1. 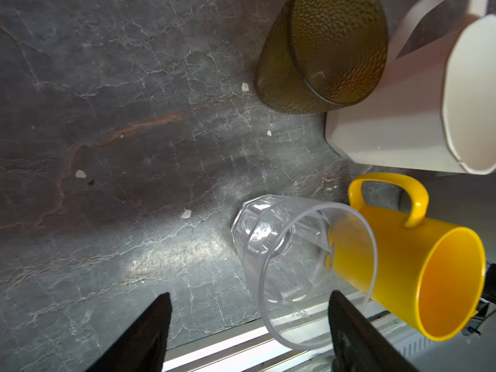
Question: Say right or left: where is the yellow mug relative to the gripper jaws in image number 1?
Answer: right

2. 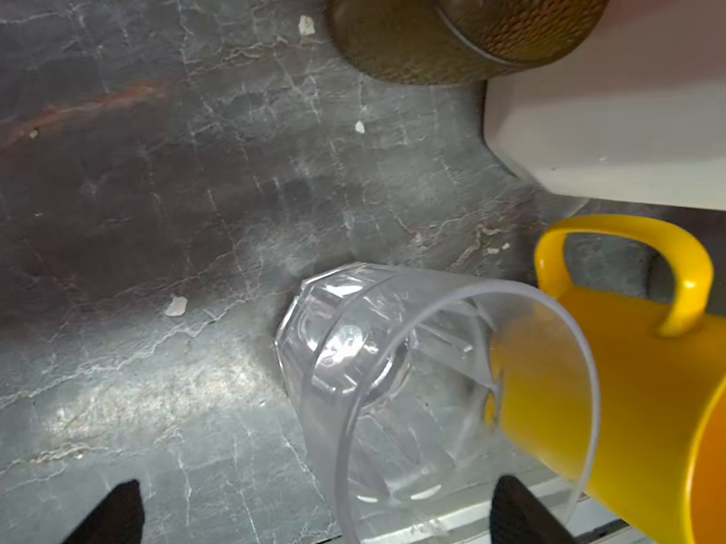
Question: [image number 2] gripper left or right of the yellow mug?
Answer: left

